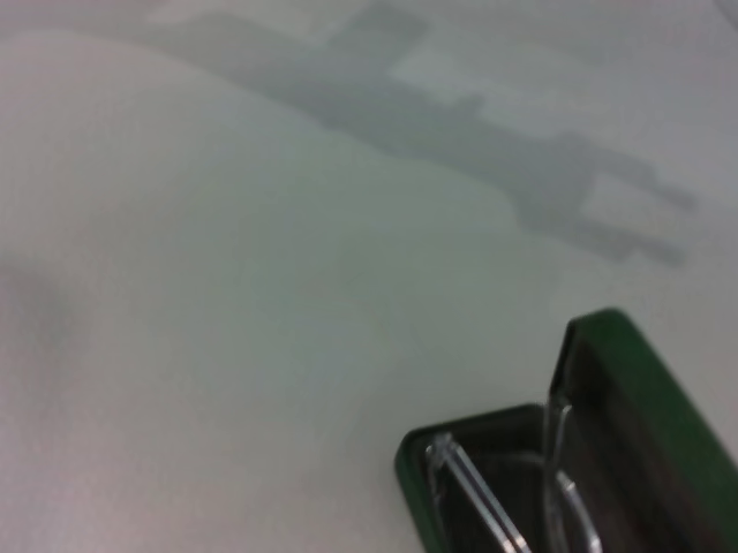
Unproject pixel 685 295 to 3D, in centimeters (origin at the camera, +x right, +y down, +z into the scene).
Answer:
(14.7, 0.8, 33.5)

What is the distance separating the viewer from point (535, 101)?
42.3 centimetres

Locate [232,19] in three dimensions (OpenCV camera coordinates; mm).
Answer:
(-84, -152, 412)

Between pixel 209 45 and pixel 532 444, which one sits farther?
pixel 209 45

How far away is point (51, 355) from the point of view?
24.3 centimetres

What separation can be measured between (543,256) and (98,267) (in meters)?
0.196

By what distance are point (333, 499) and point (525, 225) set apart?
0.173m

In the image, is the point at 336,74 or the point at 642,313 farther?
the point at 336,74

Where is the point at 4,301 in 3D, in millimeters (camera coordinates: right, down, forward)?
(-134, 8, 253)

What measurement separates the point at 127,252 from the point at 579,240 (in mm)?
209

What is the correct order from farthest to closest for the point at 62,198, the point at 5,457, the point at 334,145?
1. the point at 334,145
2. the point at 62,198
3. the point at 5,457

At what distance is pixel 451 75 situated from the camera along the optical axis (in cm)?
42.5

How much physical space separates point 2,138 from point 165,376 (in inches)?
5.72

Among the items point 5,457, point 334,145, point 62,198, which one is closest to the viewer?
point 5,457

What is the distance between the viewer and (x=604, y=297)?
32.1cm

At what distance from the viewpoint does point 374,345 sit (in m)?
0.276

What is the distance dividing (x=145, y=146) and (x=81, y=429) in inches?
5.67

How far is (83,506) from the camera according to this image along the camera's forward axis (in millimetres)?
213

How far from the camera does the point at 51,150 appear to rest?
309mm

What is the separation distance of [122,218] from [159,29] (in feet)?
0.492

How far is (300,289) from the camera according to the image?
28.6 cm

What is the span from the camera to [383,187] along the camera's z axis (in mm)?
339

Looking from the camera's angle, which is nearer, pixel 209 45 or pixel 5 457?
pixel 5 457
